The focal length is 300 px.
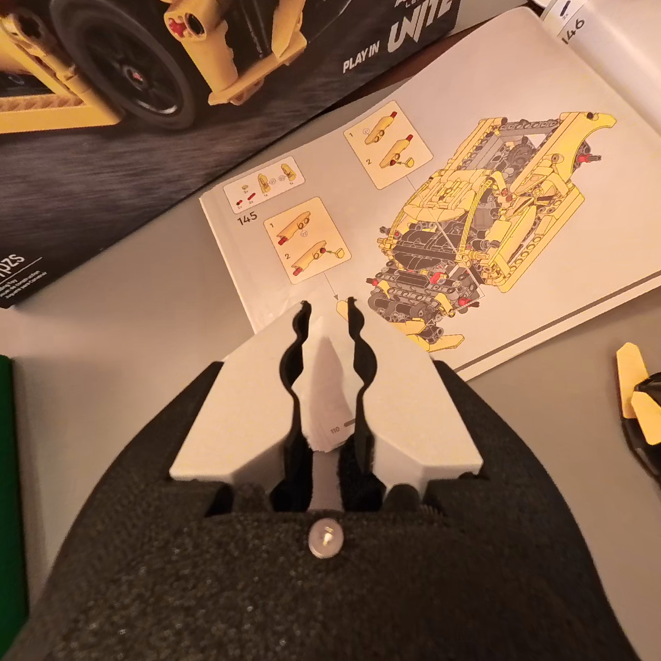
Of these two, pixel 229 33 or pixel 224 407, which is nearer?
pixel 224 407

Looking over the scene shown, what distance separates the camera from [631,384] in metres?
0.15

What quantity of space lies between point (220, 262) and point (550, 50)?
0.25 m

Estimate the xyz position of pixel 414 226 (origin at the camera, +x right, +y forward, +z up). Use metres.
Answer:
(0.054, 0.189, 0.066)

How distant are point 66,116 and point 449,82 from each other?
21.8 centimetres

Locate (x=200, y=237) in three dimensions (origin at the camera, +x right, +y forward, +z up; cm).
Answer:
(-9.0, 20.8, 6.5)

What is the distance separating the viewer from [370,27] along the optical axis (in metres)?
0.19

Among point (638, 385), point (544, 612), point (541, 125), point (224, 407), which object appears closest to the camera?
point (544, 612)

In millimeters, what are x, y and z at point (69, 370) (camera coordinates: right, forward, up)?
(-170, 195, -26)

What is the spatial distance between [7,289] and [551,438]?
1.115ft

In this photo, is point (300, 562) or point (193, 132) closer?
point (300, 562)

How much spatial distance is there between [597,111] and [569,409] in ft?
0.55

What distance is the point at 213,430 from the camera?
7.3 cm

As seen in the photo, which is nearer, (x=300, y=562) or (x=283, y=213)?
(x=300, y=562)

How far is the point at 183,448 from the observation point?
68 millimetres

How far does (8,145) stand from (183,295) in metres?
0.10

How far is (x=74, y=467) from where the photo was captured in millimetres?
180

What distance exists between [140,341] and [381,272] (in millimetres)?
161

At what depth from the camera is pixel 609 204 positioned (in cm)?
16.0

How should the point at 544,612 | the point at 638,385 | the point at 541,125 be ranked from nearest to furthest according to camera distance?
the point at 544,612 < the point at 638,385 < the point at 541,125

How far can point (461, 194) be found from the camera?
185 millimetres

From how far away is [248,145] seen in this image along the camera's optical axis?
0.21 m

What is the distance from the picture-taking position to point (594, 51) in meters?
0.19
